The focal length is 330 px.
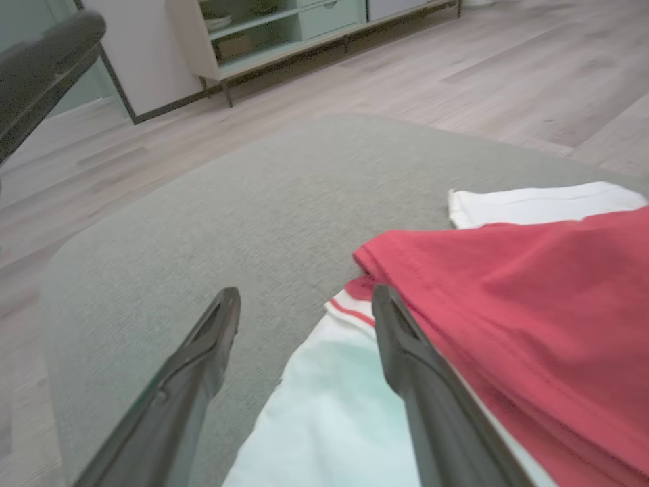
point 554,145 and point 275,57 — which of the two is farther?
point 275,57

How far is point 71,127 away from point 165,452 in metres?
2.851

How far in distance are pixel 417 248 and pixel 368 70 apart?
201.6 cm

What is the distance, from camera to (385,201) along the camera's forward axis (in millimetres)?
307

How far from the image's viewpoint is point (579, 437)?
0.437ft

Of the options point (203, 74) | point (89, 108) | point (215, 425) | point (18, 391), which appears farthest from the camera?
point (89, 108)

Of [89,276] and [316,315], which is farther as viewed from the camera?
[89,276]

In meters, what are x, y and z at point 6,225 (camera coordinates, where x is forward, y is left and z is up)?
(1.296, 1.342, 0.081)

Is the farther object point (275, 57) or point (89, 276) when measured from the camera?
point (275, 57)

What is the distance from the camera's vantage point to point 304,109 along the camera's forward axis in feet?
5.460

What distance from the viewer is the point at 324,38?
77.89 inches

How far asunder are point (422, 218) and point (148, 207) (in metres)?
0.318

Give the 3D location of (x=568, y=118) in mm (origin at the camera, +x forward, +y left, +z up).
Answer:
(1197, -821, 422)

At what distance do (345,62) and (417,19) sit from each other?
1.068 meters

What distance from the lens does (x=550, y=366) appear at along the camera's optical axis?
0.466ft

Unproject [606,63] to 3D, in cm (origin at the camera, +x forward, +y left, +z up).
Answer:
(152.7, -121.3, 77.7)

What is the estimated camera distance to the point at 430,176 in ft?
1.093

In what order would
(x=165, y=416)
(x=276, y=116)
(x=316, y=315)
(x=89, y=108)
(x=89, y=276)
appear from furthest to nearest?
(x=89, y=108), (x=276, y=116), (x=89, y=276), (x=316, y=315), (x=165, y=416)

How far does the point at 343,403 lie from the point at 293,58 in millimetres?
2554

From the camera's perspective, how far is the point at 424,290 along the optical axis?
178 mm

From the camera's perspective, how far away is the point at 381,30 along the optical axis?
2637 millimetres

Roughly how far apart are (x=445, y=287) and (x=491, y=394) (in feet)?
0.178

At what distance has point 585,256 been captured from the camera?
0.146 meters
